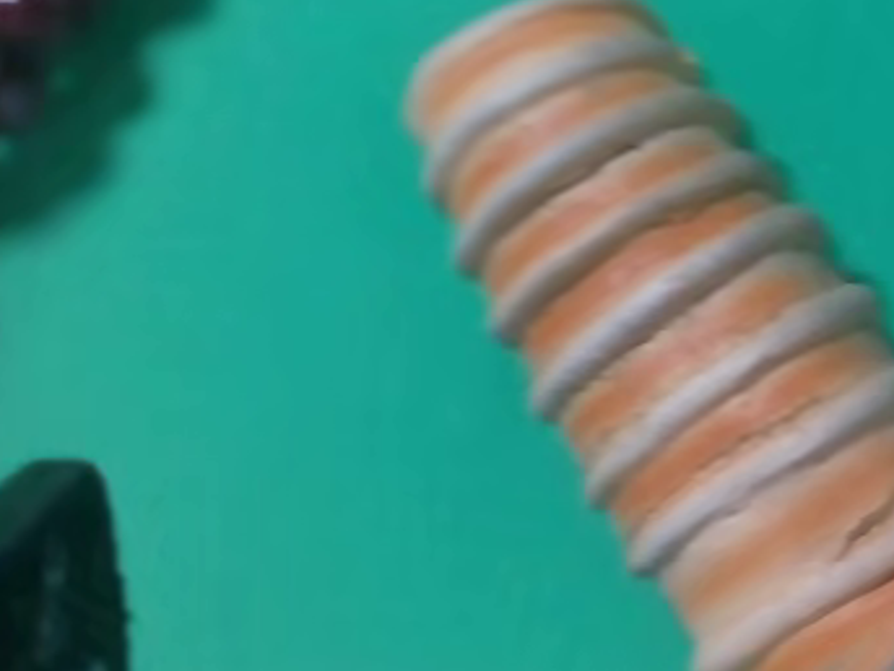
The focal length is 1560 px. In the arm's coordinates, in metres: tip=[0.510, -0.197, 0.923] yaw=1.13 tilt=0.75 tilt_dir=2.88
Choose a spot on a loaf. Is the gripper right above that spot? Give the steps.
Loaf: at (695, 342)
Spot straight below the gripper: (834, 608)
Offset right in the picture ≈ -0.023 m
Offset up in the picture ≈ 0.044 m
Picture right, in the arm's axes = (cos(yaw), sin(yaw)) = (cos(1.13), sin(1.13)) = (0.427, 0.904)
Picture up, in the arm's axes = (-sin(yaw), cos(yaw)) = (-0.904, 0.427)
Move = offset right · picture right + offset up · picture up = -0.023 · (0.427, 0.904) + 0.044 · (-0.904, 0.427) = (-0.050, -0.002) m
New position = tip + move = (0.510, -0.197) + (-0.050, -0.002) = (0.460, -0.199) m
Length of the move = √((-0.050)² + (-0.002)²) = 0.050 m
Lined up (within 0.02 m)? 0.050 ≥ 0.02, so no
